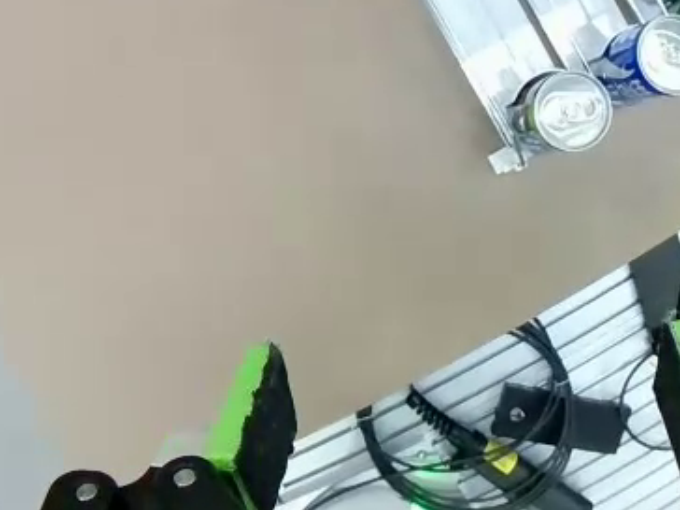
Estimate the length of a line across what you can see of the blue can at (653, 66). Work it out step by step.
Real size ≈ 4.7 cm
Endpoints: (640, 25), (663, 94)
Size in the image = √((663 - 640)² + (94 - 25)²) = 73 px
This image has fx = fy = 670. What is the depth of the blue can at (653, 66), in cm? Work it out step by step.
Distance = focal length · real size / size in the image = 670 · 4.7 / 73 = 43.1 cm
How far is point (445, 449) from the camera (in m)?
0.72
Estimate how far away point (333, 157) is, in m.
0.55
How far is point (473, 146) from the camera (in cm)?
55.3
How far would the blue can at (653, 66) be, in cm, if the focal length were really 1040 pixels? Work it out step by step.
Distance = focal length · real size / size in the image = 1040 · 4.7 / 73 = 67.0 cm
